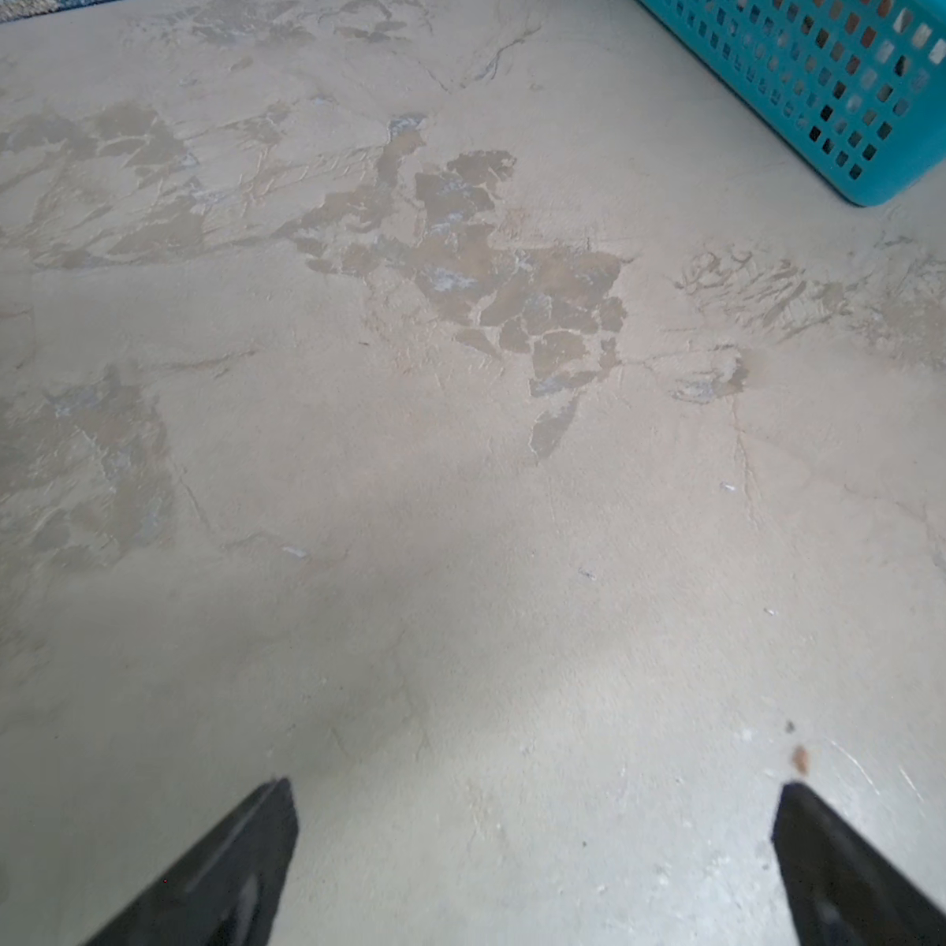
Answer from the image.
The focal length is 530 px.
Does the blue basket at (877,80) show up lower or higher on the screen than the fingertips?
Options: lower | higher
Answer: higher
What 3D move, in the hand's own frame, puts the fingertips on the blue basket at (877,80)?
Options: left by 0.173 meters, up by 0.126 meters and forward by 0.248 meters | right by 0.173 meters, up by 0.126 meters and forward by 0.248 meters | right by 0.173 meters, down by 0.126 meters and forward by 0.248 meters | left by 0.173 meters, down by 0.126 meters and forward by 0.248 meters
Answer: right by 0.173 meters, up by 0.126 meters and forward by 0.248 meters
